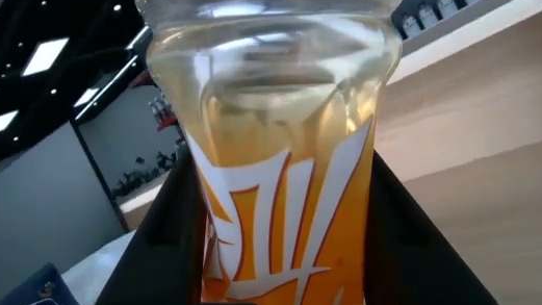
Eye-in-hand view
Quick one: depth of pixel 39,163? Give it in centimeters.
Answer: 65.9
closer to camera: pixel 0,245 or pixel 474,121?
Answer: pixel 474,121
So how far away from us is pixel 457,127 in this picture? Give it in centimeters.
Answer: 44.2
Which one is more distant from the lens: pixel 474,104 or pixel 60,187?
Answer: pixel 60,187
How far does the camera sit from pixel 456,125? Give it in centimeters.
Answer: 44.2
